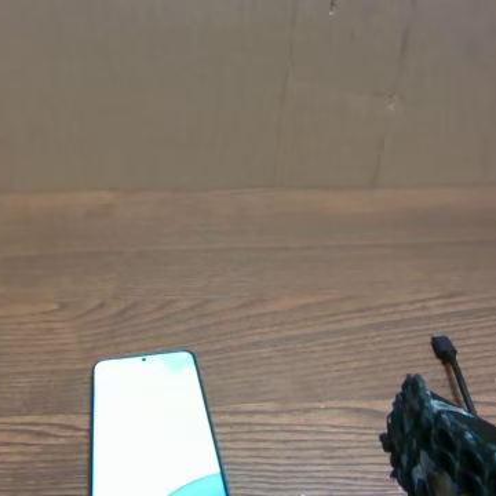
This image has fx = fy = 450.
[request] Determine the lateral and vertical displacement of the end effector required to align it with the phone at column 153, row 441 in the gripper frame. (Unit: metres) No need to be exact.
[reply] Left by 0.02 m, down by 0.15 m.
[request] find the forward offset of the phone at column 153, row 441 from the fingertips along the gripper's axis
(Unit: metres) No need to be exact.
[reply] About 0.12 m.
